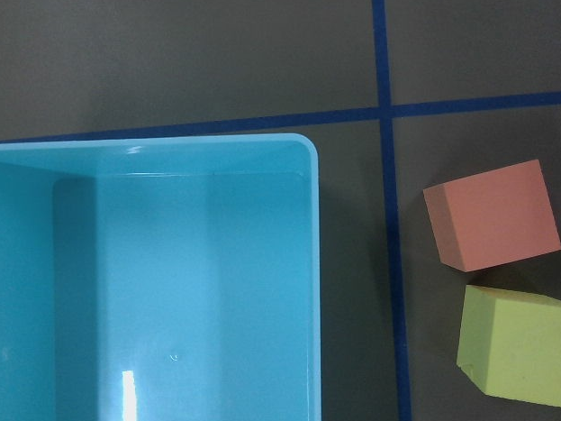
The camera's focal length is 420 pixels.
What's the depth of the point at (x=165, y=282) in this frame (centimeters)?
35.5cm.
Say how far the point at (x=153, y=395) is from the point at (x=137, y=374). Use centimeters.
2.2cm.
Need depth of the point at (x=339, y=22) from the camera. Use centimeters.
34.5cm.
Let me know the depth of the point at (x=505, y=403). Use centimeters.
33.1cm.
Estimate how far from the lens the point at (x=125, y=316) is. Use centimeters.
35.8cm.
